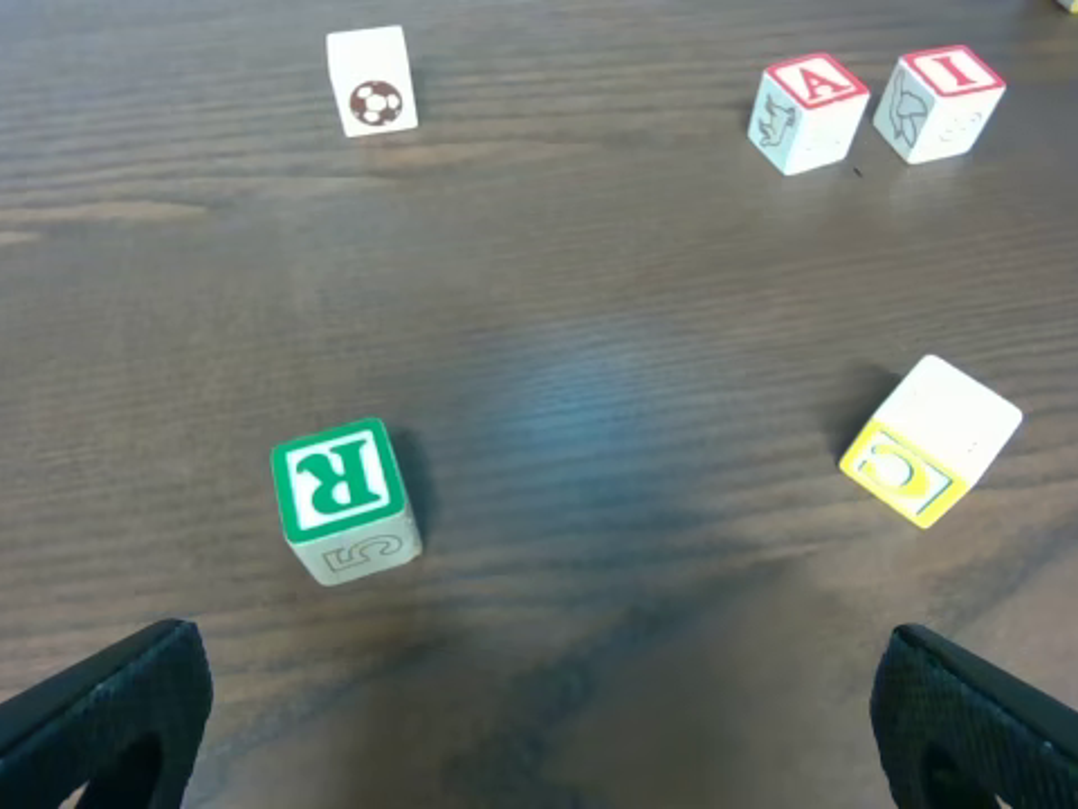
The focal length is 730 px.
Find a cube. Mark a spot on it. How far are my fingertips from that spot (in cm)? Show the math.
Where the fingertips would meet: at (528, 664), depth ≈ 9.5 cm
Cube: at (946, 88), depth ≈ 27.1 cm
Ahead = object depth − fingertip depth = 27.1 − 9.5 = 17.6 cm
Right of the fingertips ≈ 15.5 cm
Down from the fingertips ≈ -15.3 cm
Straight-line distance = √(ahead² + right² + down²) = √(17.6² + 15.5² + (-15.3)²) = 28.0 cm
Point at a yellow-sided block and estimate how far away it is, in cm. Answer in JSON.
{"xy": [892, 468], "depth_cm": 20.1}
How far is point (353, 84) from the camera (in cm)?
28.5
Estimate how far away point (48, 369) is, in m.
0.241
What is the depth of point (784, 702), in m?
0.183
